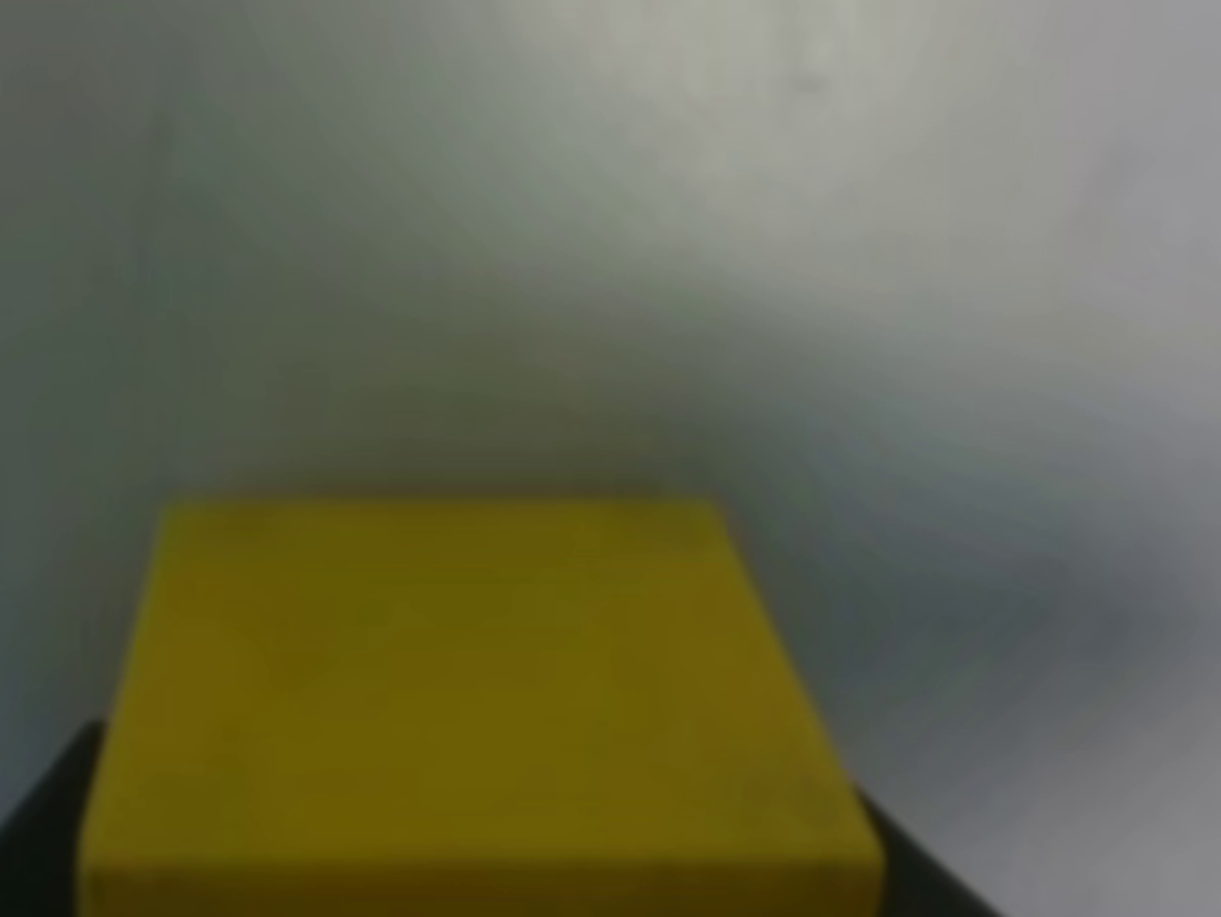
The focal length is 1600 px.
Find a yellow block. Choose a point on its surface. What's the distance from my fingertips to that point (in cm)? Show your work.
Where the fingertips would meet: at (446, 789), depth ≈ 12.4 cm
Yellow block: at (469, 746), depth ≈ 9.0 cm
Ahead = object depth - fingertip depth = 9.0 - 12.4 = -3.4 cm
Right of the fingertips ≈ 0.0 cm
Down from the fingertips ≈ -1.1 cm
Straight-line distance = sqrt(ahead^2 + right^2 + down^2) = sqrt((-3.4)^2 + 0.0^2 + (-1.1)^2) = 3.6 cm
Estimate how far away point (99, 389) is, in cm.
11.8
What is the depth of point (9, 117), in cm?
11.0
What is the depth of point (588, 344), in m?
0.118
